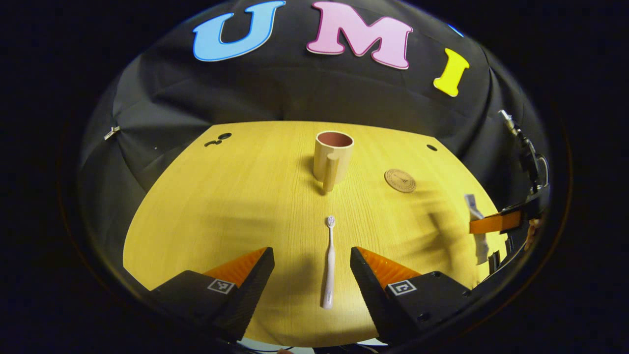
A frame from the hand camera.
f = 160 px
For the beige cup, is its width over 15 cm?
Options: Yes | No

No

I'm trying to figure out if the white toothbrush or the beige cup is closer to the camera. Which?
Options: the beige cup | the white toothbrush

the white toothbrush

